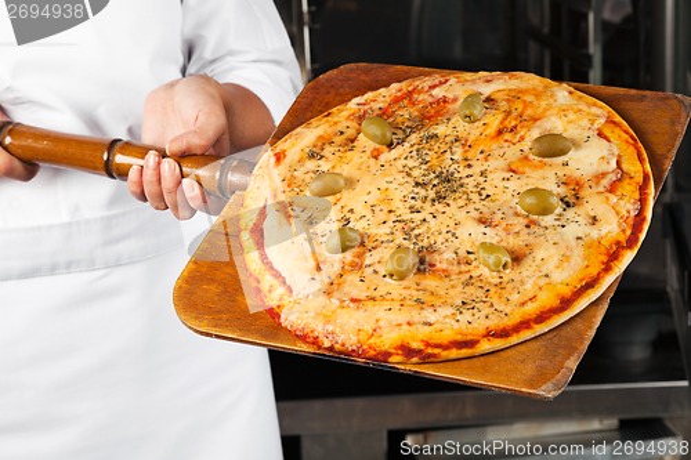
> Quick one: depth of the pizza?
approximately 1129 millimetres
> Which spans more at its longest, the pizza or the green olive at (550, 145)?
the pizza
